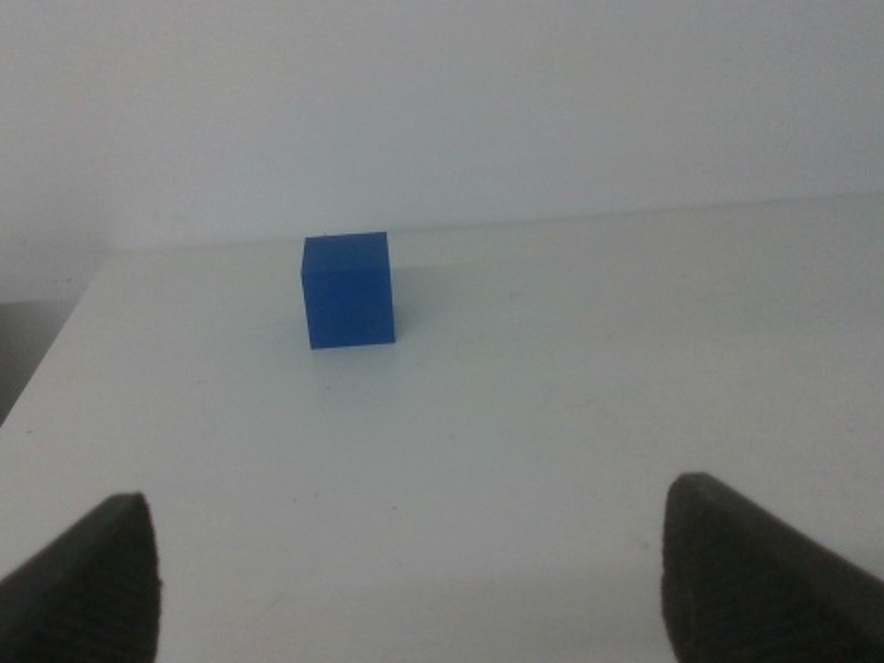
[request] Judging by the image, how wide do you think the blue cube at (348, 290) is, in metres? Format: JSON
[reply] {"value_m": 0.049}
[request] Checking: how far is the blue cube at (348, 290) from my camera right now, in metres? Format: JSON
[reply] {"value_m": 0.472}
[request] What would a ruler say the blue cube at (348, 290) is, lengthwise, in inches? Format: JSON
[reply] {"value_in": 2.8}
